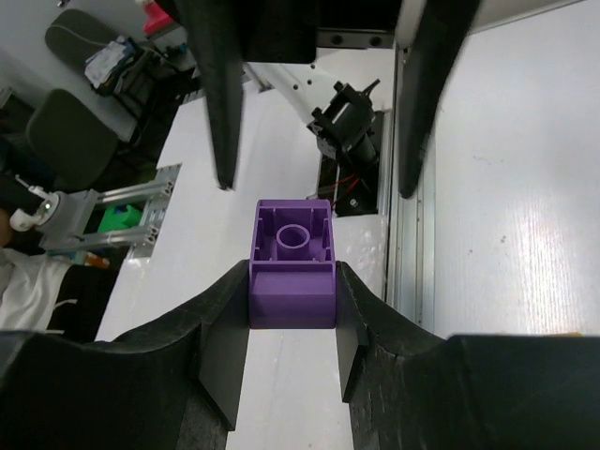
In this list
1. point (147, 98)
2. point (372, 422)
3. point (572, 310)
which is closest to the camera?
point (372, 422)

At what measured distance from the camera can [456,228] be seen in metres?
0.49

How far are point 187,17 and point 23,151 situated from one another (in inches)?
93.97

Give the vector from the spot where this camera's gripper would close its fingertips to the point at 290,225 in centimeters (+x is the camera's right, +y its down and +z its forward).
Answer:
(-0.2, -1.8, 0.2)

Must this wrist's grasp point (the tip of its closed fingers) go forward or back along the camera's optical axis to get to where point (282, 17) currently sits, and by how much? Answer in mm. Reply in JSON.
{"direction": "forward", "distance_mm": 22}

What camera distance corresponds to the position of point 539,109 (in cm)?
51.1

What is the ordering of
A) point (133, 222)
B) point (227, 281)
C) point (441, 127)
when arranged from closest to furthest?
point (227, 281), point (441, 127), point (133, 222)

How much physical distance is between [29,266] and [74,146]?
3.646 feet

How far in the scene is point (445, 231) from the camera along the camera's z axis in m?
0.50

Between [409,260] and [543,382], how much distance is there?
0.49 meters

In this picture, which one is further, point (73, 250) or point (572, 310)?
point (73, 250)

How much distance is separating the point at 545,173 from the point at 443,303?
0.697 feet

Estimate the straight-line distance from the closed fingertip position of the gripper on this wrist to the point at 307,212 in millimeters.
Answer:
26

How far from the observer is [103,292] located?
3.048ft

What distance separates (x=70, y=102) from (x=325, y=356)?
6.275 ft

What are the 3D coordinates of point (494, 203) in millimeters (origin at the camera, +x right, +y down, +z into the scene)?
(245, -24, 482)

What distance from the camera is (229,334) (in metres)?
0.10

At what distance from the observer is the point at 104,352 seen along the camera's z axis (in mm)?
43

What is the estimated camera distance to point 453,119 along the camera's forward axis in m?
0.57

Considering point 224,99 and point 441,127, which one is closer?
point 224,99

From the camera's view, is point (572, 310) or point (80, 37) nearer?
point (572, 310)

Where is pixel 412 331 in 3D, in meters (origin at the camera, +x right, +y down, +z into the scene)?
(0.022, 0.023, 0.078)

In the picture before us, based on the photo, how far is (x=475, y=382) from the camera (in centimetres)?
3.2

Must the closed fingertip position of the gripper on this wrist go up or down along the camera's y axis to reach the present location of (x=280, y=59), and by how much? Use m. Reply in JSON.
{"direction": "up", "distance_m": 0.104}

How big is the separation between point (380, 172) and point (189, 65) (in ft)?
8.51

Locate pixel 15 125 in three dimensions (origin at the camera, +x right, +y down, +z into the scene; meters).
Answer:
(-1.771, -0.588, 2.200)

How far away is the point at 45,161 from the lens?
1.78m
